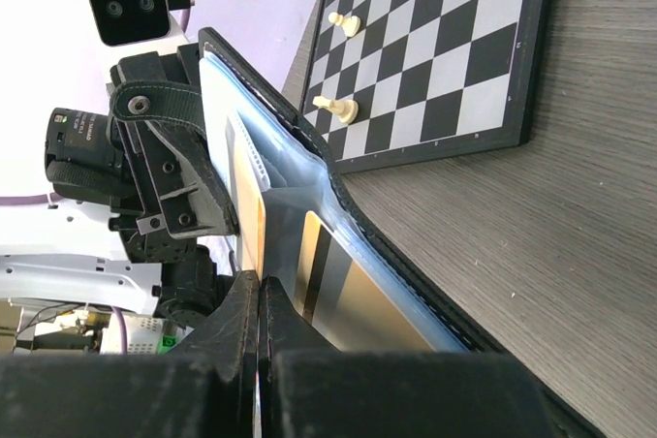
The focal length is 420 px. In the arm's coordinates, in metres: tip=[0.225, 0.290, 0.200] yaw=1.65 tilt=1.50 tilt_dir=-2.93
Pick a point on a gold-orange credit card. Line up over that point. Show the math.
Gold-orange credit card: at (247, 208)
Where the gripper would land: (567, 348)
Offset right in the picture ≈ 0.009 m (measured in the arm's xy plane; from this camera angle, the point appears left of the landing spot)
Offset up in the picture ≈ 0.022 m
Picture right, in the arm's axes = (cos(yaw), sin(yaw)) = (cos(1.65), sin(1.65)) = (-0.079, 0.997)
Picture up, in the arm's axes = (-sin(yaw), cos(yaw)) = (-0.997, -0.079)
Move = offset right × picture right + offset up × picture up = 0.009 × (-0.079, 0.997) + 0.022 × (-0.997, -0.079) = (-0.023, 0.007) m
Target = tip + move = (0.225, 0.290) + (-0.023, 0.007) = (0.202, 0.297) m
Distance to move = √((-0.023)² + 0.007²) = 0.024 m
Lined up to begin with (within 0.02 m)? 0.024 ≥ 0.02, so no
